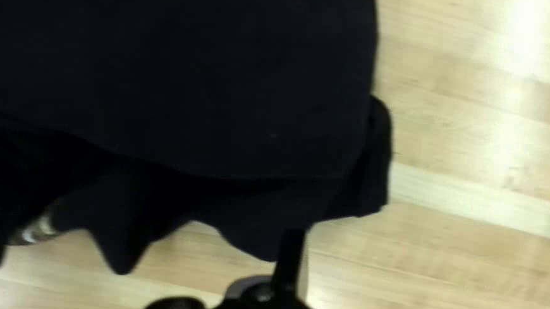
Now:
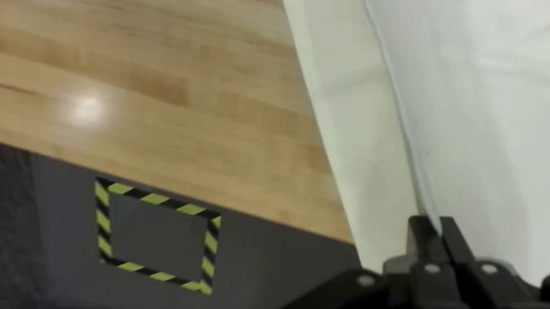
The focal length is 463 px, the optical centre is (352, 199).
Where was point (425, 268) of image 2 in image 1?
on the gripper
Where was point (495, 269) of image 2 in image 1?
on the gripper
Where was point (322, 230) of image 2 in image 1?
out of view
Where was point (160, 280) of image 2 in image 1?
out of view
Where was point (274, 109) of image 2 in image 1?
out of view
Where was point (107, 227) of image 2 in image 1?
out of view
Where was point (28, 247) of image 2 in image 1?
out of view
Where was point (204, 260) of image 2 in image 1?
out of view
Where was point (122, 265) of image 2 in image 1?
out of view
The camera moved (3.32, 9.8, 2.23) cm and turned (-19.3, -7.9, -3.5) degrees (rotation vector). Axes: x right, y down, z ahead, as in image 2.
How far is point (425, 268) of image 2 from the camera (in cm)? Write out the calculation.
In image 1: it moves with the camera, so can't triangulate
Depth ≈ 12.9 cm
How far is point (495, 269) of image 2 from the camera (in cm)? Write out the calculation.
In image 1: it moves with the camera, so can't triangulate
Depth ≈ 12.8 cm
